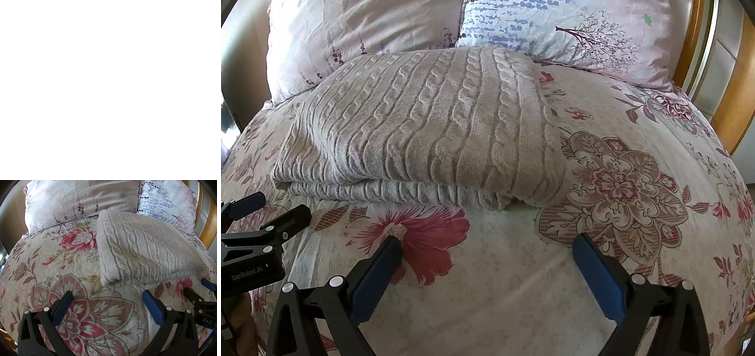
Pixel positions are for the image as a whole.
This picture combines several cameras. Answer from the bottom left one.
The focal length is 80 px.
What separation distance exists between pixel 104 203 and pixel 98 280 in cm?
26.7

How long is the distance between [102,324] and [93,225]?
0.856 ft

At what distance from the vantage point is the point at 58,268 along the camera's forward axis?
14.0cm

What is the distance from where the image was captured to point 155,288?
0.116 m

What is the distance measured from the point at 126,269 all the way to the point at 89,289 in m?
0.060

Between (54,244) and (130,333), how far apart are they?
250mm

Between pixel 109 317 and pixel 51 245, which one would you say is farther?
pixel 51 245

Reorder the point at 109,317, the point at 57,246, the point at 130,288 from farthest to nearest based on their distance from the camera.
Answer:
the point at 57,246
the point at 130,288
the point at 109,317

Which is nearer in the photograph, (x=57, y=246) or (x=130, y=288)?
(x=130, y=288)

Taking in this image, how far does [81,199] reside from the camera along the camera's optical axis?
194 millimetres

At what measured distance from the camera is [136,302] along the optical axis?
0.103 metres

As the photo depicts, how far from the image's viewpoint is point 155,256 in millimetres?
109

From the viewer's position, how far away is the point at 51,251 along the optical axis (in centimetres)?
17.1

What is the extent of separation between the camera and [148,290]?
0.334 ft

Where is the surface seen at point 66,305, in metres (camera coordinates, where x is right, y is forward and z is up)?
(-0.051, 0.085, -0.045)

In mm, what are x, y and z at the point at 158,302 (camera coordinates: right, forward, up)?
(56, 74, -38)

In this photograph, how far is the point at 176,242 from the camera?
0.125 metres
